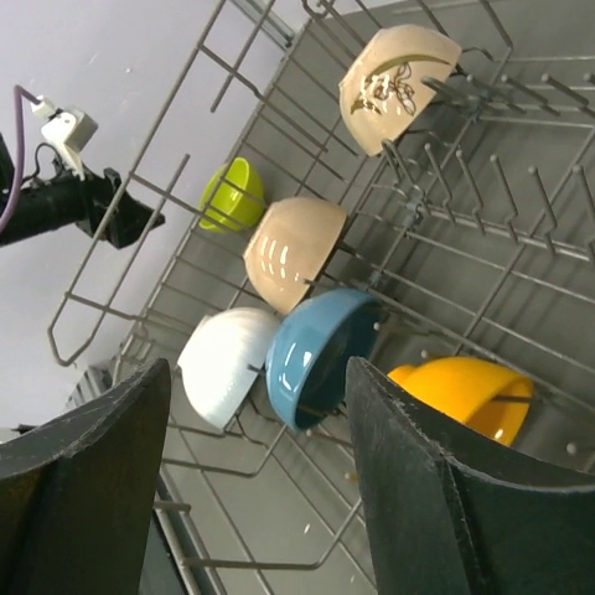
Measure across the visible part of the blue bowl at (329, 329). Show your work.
Physical size ≈ 10.5 cm
Edges: (280, 417), (354, 289)
Apparent size = sqrt((354 - 280)^2 + (417 - 289)^2) = 148 px
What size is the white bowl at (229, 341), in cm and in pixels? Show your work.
Physical size ≈ 10.3 cm
Edges: (194, 408), (251, 308)
Apparent size = sqrt((251 - 194)^2 + (408 - 308)^2) = 115 px
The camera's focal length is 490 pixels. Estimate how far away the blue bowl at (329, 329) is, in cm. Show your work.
Distance = focal length * physical size / apparent size = 490 * 10.5 / 148 = 34.8 cm
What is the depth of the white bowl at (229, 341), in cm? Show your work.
Distance = focal length * physical size / apparent size = 490 * 10.3 / 115 = 43.9 cm
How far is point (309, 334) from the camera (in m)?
0.328
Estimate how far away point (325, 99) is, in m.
0.678
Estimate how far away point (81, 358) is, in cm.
93.6
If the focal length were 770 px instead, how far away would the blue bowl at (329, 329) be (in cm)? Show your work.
Distance = focal length * physical size / apparent size = 770 * 10.5 / 148 = 54.6 cm
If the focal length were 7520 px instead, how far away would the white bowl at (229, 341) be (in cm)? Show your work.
Distance = focal length * physical size / apparent size = 7520 * 10.3 / 115 = 673.5 cm
